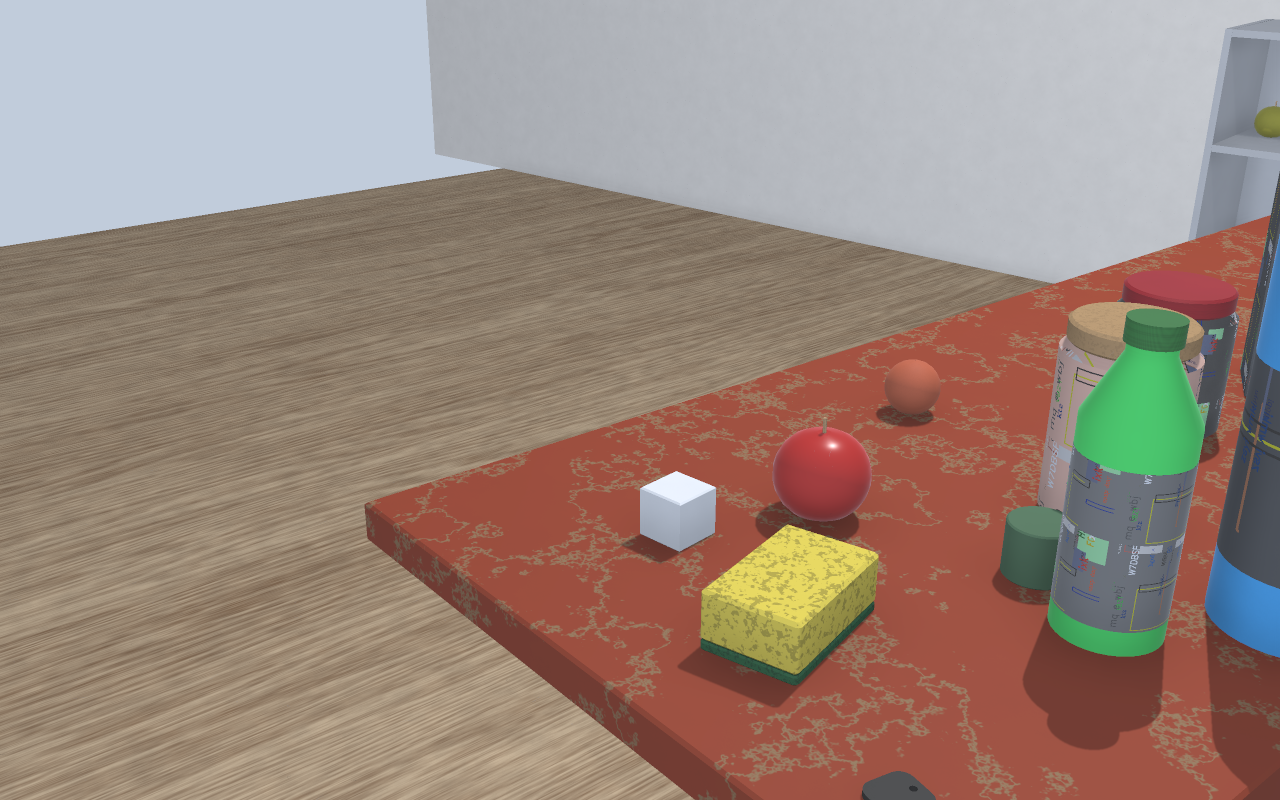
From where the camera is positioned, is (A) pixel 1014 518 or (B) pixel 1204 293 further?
(B) pixel 1204 293

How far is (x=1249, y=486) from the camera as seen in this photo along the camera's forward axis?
0.66 meters

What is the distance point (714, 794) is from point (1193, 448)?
11.64 inches

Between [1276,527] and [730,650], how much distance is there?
0.958 feet

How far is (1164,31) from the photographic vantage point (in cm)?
373.6

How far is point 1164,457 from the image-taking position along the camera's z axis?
626mm

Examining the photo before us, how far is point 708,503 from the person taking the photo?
0.78 m

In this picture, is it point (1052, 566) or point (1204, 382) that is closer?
point (1052, 566)

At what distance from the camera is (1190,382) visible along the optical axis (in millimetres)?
746

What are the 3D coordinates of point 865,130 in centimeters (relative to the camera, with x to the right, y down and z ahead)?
(81.3, -97.2, 450.9)

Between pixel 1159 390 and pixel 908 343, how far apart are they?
504 millimetres

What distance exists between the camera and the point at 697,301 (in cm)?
400.7

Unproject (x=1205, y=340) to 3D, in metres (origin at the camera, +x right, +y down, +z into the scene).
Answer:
(0.402, -0.042, 0.889)

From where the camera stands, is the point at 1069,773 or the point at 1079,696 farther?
the point at 1079,696

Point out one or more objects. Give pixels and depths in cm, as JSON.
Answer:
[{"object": "sponge", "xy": [788, 603], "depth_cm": 65.0}, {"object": "block", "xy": [677, 510], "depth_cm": 76.4}]

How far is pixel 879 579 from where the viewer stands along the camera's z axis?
0.74 meters

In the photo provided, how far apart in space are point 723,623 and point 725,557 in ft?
0.36

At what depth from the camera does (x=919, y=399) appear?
0.95 meters
